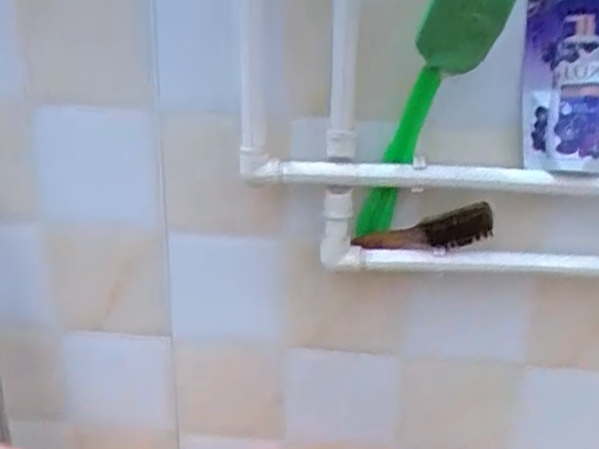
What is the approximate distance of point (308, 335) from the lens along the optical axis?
85.5 centimetres

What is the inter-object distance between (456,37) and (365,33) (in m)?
0.099

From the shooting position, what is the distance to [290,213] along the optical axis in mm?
793

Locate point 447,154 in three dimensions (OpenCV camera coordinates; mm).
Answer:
(163, -77, 785)

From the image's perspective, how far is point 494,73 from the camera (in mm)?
730

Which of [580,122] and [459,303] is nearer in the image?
[580,122]

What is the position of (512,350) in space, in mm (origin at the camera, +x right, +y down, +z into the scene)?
(251, 149, 836)

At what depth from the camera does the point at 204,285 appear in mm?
826

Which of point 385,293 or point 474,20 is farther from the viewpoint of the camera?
point 385,293

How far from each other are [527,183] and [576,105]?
0.306 feet

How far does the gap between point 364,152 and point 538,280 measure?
24.5 centimetres

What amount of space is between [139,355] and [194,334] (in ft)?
0.279

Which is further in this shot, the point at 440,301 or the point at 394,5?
the point at 440,301

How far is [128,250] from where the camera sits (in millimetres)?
915

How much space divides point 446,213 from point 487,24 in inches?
7.78

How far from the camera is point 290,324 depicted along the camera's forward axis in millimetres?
843

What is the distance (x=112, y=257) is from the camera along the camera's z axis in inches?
36.66

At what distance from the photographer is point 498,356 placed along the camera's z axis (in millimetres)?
844

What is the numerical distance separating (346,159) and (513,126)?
0.189 meters

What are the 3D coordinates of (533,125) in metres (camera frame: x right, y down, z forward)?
(0.244, -0.104, 0.747)

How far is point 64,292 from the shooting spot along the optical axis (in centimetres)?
100.2
